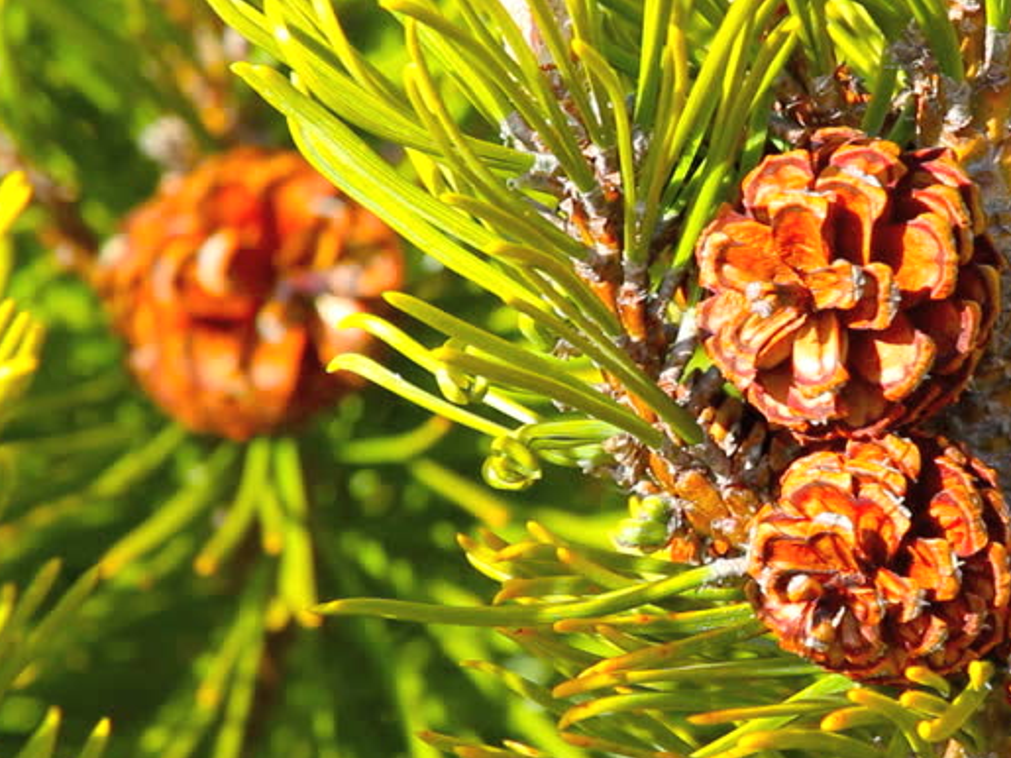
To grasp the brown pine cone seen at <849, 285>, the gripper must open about 1.5in.
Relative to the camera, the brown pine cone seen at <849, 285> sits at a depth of 13.2in.
